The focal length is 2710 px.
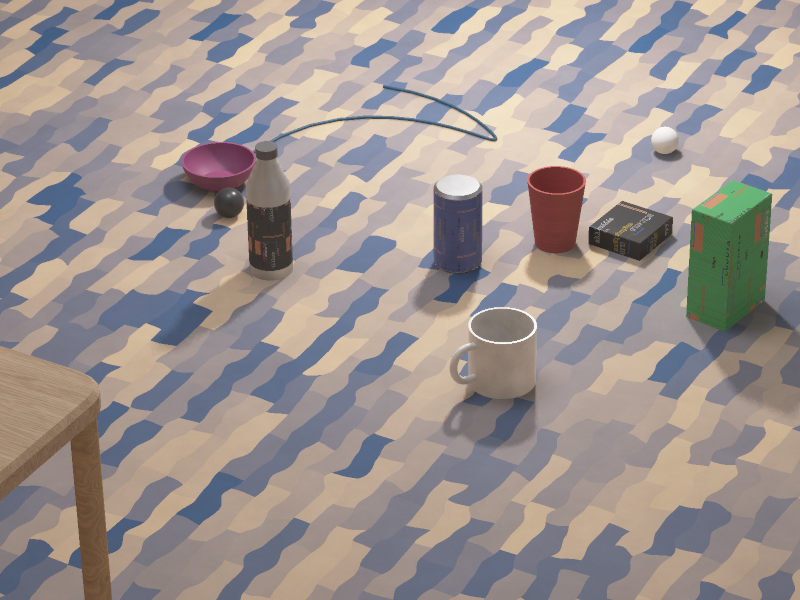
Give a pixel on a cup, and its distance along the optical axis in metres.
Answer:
(556, 207), 3.684 metres

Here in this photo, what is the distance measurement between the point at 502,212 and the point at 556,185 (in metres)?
0.12

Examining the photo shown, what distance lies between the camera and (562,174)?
3.74 meters

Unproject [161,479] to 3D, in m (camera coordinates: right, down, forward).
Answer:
(-0.289, 0.218, 3.288)

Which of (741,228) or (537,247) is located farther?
(537,247)

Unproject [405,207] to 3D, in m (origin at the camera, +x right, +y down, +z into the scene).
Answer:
(0.008, -0.131, 3.846)

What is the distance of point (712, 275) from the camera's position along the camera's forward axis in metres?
3.53

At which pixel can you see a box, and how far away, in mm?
(630,230), 3728 mm

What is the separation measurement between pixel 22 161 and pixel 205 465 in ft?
2.74

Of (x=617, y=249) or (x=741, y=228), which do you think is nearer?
(x=741, y=228)

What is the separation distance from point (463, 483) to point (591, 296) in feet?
1.52

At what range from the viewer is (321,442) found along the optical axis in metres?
3.35

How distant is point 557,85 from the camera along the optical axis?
4.16 m

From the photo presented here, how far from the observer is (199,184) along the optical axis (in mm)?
3867

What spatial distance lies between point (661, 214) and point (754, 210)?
0.27m

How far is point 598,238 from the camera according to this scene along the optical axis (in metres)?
3.74

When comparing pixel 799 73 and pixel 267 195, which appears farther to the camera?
pixel 799 73

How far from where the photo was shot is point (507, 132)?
13.231 feet

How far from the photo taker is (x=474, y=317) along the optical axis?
343.9 cm
